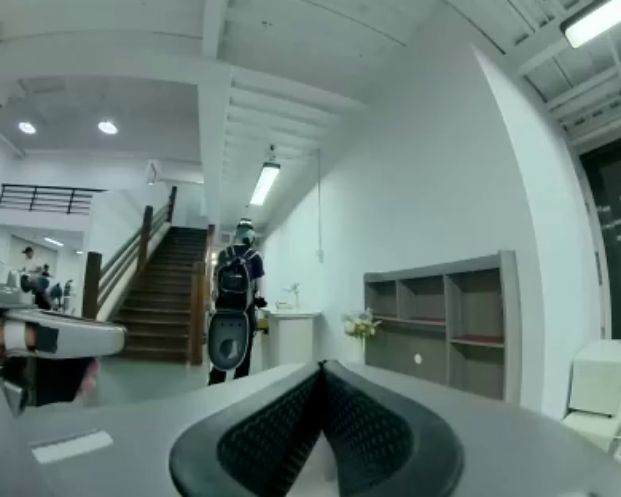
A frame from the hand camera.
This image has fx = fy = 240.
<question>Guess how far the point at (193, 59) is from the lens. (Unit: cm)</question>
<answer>About 126.1 cm from the camera.</answer>
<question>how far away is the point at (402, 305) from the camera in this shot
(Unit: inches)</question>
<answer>It's roughly 45.1 in from the lens.</answer>
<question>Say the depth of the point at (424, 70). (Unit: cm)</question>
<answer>The point at (424, 70) sits about 115.4 cm away.</answer>
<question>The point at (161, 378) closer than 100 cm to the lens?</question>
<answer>No</answer>
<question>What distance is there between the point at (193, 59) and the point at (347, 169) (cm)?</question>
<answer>Approximately 143.7 cm.</answer>
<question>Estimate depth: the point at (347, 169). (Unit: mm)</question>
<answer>It's 1982 mm away.</answer>
